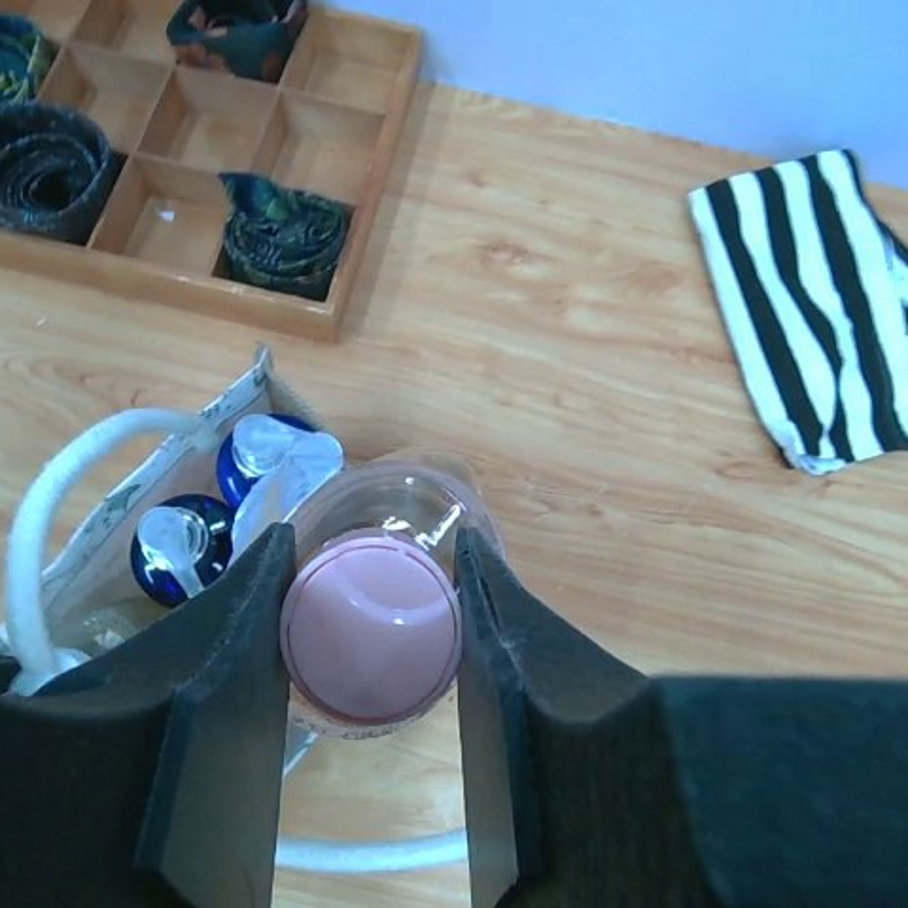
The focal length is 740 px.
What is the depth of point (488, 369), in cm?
53.4
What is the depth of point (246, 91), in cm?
55.3
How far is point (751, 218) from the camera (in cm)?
55.4
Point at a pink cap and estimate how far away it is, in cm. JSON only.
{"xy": [371, 619], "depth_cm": 11.8}
